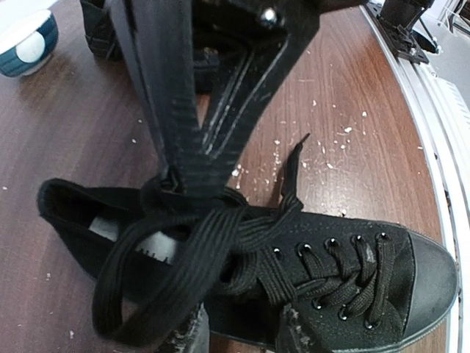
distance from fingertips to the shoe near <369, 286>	6cm
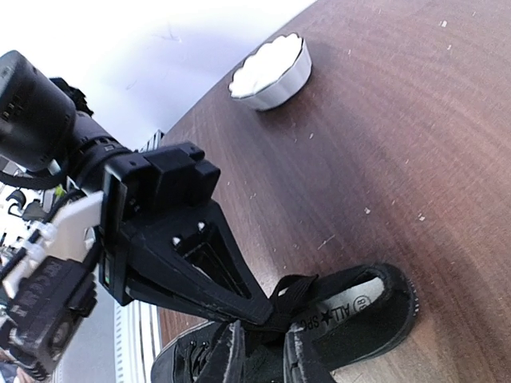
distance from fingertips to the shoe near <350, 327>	6cm
